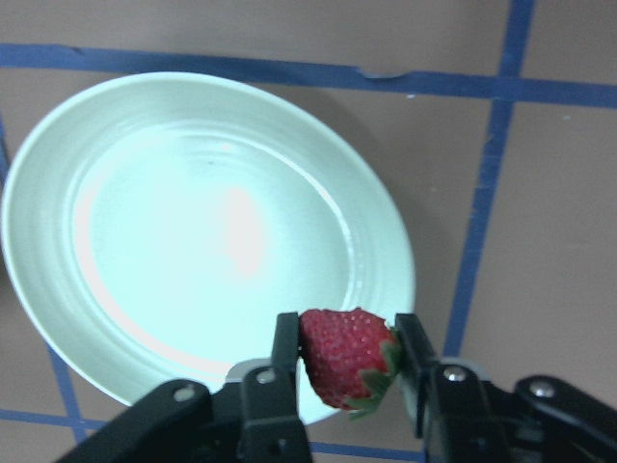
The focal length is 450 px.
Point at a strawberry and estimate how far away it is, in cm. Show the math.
Position in the image: (350, 351)
Opposite edges: (349, 311), (351, 417)
Size in the image = √((351 − 349)² + (417 − 311)²) = 106 px
Actual size ≈ 3.5 cm
Depth = focal length × actual size / size in the image = 450 × 3.5 / 106 = 14.9 cm
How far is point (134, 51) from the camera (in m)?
0.197
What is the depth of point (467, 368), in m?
0.112
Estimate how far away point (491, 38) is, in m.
0.186
